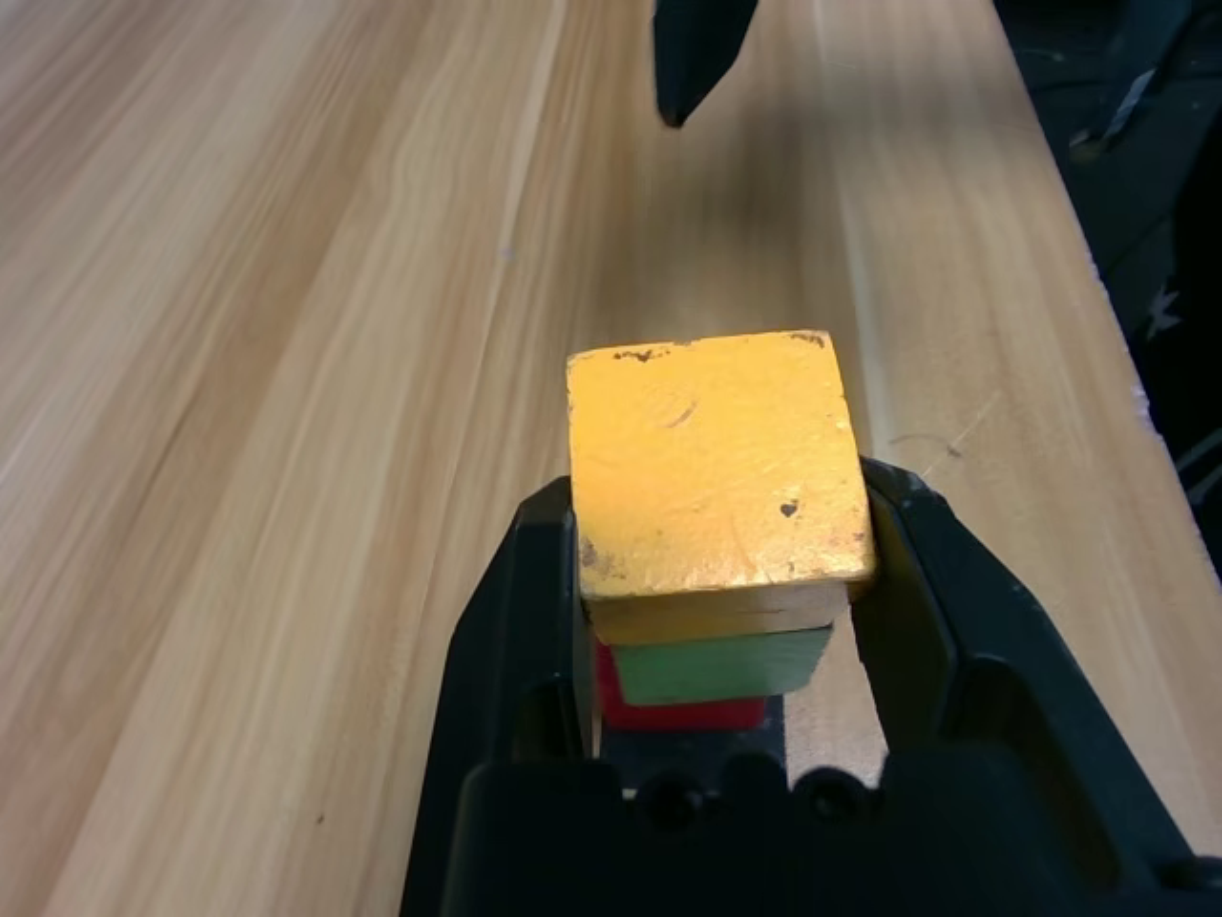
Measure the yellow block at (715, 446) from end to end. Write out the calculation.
Actual size ~ 4.5 cm
Edges: (706, 339), (732, 636)
Apparent size = sqrt((732 - 706)**2 + (636 - 339)**2) = 298 px
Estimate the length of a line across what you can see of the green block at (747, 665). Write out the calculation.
Actual size ~ 3.5 cm
Edges: (620, 677), (817, 659)
Apparent size = sqrt((817 - 620)**2 + (677 - 659)**2) = 198 px
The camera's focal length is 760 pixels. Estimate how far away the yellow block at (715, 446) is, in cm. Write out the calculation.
Depth = focal length * actual size / apparent size = 760 * 4.5 / 298 = 11.5 cm
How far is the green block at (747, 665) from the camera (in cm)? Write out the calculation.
Depth = focal length * actual size / apparent size = 760 * 3.5 / 198 = 13.4 cm
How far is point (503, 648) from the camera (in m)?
0.086
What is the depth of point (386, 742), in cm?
20.6
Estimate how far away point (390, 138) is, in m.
0.345
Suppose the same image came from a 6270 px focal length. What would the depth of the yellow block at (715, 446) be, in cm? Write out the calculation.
Depth = focal length * actual size / apparent size = 6270 * 4.5 / 298 = 94.7 cm
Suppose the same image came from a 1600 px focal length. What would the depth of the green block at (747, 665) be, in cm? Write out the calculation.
Depth = focal length * actual size / apparent size = 1600 * 3.5 / 198 = 28.3 cm
